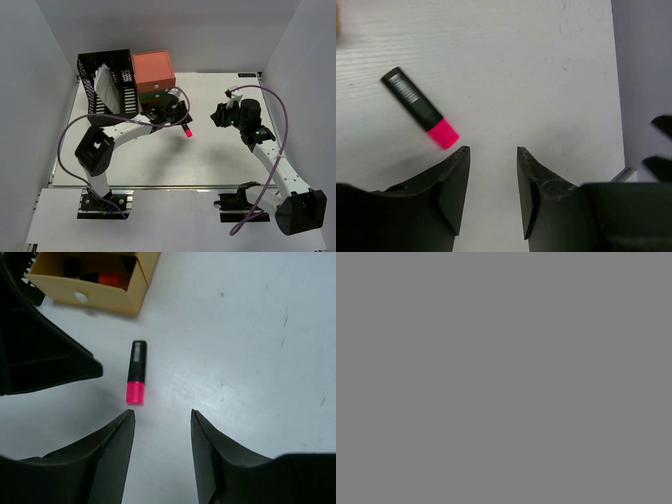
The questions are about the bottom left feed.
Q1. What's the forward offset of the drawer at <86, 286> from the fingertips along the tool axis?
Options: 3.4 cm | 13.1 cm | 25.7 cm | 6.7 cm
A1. 25.7 cm

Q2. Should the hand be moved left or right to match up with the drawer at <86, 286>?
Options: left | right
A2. left

